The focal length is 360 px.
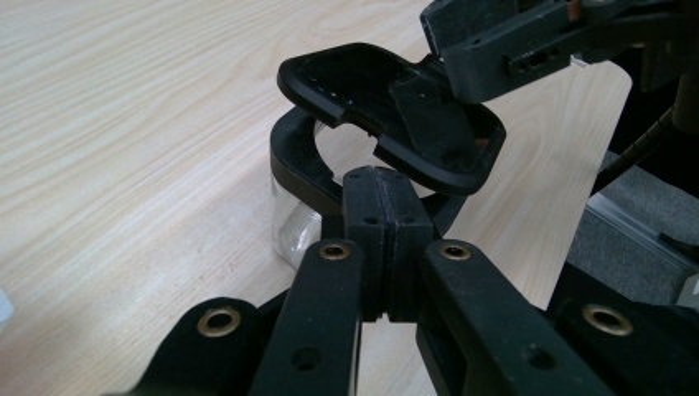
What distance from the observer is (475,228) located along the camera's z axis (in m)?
0.225

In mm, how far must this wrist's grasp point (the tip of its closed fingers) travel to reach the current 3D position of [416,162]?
29

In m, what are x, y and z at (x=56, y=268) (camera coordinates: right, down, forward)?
(-0.139, 0.033, 0.169)

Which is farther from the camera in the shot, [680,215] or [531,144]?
[680,215]

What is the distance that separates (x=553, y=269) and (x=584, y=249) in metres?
1.030

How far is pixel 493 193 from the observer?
24.5cm

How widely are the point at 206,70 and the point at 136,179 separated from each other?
10.4cm

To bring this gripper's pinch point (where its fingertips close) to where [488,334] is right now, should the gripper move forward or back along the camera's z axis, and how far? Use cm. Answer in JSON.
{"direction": "back", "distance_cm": 6.1}

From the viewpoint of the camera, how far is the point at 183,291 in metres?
0.173

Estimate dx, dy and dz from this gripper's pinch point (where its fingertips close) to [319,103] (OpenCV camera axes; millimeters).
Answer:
(-21, -43, 19)

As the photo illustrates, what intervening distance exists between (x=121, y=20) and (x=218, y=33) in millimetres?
73

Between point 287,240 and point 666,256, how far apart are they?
1.380 metres

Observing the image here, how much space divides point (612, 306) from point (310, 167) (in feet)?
0.286

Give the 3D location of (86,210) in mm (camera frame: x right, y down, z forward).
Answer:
(-139, 6, 187)

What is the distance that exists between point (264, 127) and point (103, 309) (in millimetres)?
138

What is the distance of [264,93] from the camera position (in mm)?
260

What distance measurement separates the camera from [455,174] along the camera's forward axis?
128 millimetres

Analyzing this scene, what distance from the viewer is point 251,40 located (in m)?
0.292

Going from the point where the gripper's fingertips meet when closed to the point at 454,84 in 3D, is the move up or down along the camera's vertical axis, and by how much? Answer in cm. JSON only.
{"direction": "up", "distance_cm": 5.1}

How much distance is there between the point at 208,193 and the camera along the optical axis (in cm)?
20.6

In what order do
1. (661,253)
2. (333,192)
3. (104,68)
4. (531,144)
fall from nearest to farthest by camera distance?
(333,192), (104,68), (531,144), (661,253)

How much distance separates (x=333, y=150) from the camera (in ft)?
0.790

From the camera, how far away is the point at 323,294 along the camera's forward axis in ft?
0.205

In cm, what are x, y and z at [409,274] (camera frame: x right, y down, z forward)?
(1.4, 1.7, 8.2)

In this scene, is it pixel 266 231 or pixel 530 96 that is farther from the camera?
pixel 530 96

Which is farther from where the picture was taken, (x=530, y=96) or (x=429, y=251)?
(x=530, y=96)

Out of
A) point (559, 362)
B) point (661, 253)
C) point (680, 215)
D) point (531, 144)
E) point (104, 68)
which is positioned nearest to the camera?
point (559, 362)
